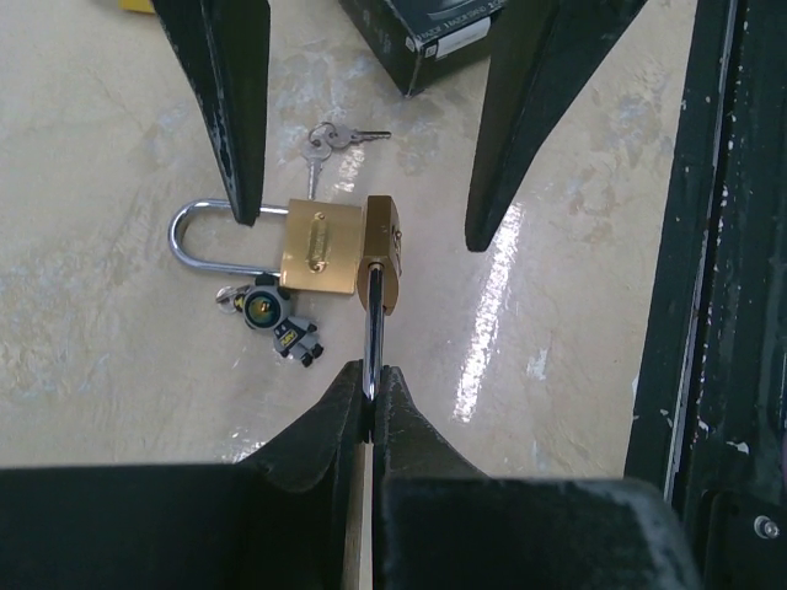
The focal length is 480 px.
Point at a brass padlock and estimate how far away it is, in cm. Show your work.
Location: (321, 255)
Endpoints: (317, 290), (327, 204)
Apparent size = sqrt((327 - 317)^2 + (290 - 204)^2) = 87 px
Actual size ≈ 5.5 cm
Depth = focal length * actual size / apparent size = 480 * 5.5 / 87 = 30.3 cm
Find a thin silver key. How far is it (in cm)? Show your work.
Location: (340, 135)
Endpoints: (326, 137), (389, 137)
Apparent size = 389 - 326 = 63 px
Actual size ≈ 4.2 cm
Depth = focal length * actual size / apparent size = 480 * 4.2 / 63 = 32.0 cm
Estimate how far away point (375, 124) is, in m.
0.328
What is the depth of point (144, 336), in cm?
27.9
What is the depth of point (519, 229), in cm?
32.6
